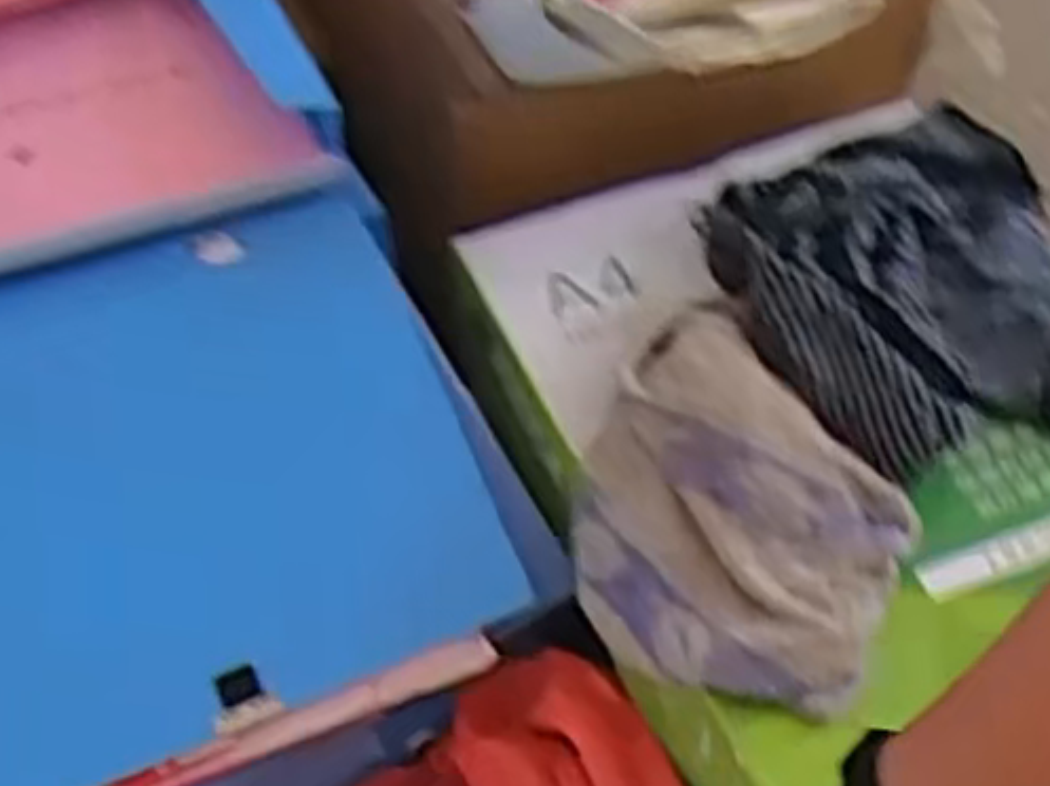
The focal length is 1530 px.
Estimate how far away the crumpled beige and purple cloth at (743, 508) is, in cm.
76.6
